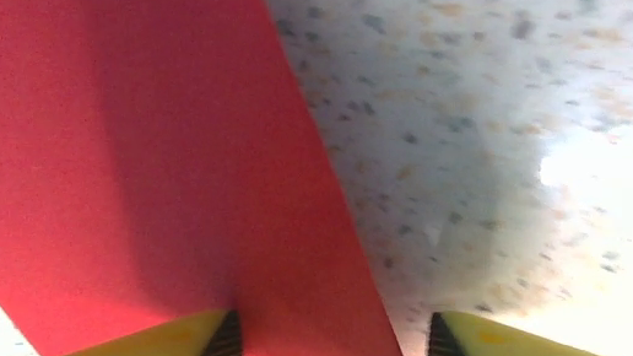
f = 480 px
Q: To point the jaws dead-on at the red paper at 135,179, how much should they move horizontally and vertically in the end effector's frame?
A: Go 4.0 cm to the left and 2.5 cm up.
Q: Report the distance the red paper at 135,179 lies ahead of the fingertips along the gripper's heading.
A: Approx. 1.5 cm.
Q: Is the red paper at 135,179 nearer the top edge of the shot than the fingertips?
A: Yes.
